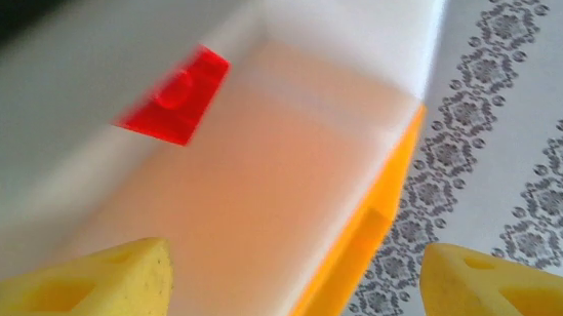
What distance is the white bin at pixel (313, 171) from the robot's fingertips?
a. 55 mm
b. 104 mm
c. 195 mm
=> a
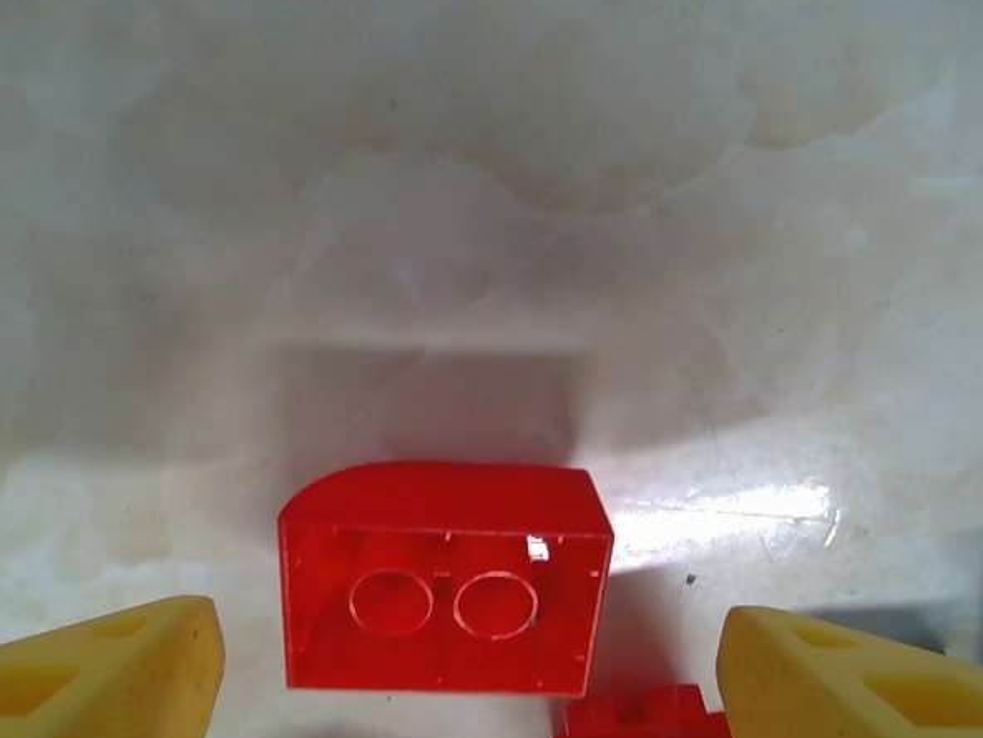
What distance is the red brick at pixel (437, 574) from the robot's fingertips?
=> 10 mm
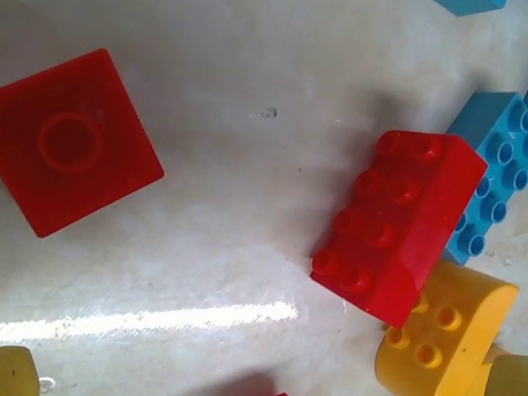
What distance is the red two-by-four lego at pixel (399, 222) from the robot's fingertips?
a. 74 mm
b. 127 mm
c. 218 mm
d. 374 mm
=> a
